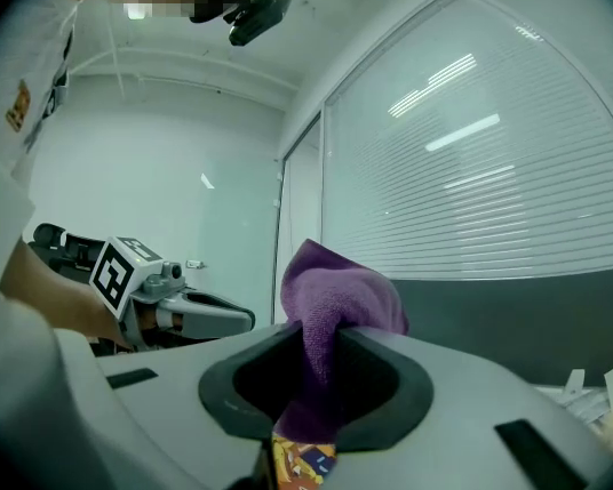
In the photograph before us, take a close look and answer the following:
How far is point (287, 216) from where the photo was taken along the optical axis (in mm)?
1928

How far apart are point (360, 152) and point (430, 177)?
1.468 feet

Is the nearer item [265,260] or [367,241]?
[367,241]

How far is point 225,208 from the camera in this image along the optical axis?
1781mm

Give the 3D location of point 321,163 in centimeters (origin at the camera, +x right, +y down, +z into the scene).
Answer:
(10.2, -56.0, 111.3)

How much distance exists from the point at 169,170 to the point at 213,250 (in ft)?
3.416

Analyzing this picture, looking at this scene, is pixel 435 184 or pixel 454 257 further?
pixel 435 184

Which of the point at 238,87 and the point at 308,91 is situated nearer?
the point at 308,91

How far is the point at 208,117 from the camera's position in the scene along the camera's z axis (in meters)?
1.763

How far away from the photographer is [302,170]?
66.50 inches

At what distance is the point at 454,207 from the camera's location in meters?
0.400

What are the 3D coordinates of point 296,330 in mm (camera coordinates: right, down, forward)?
(-6, 50, 95)

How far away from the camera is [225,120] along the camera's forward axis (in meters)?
1.858

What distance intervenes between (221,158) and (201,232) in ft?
2.978

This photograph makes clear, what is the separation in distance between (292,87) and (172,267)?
112.47 inches

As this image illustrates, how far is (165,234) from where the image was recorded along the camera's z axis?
4.922 ft

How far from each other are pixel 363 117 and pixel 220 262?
1.747m

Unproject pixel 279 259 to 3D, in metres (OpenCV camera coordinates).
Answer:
(-0.293, 0.163, 1.873)

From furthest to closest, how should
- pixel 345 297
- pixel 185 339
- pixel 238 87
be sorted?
pixel 238 87, pixel 185 339, pixel 345 297

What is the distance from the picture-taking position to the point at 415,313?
17.56 inches

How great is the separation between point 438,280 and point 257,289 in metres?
1.687

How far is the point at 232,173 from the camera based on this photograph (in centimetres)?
185.0

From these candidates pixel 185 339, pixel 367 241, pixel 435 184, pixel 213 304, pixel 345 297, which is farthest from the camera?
pixel 367 241
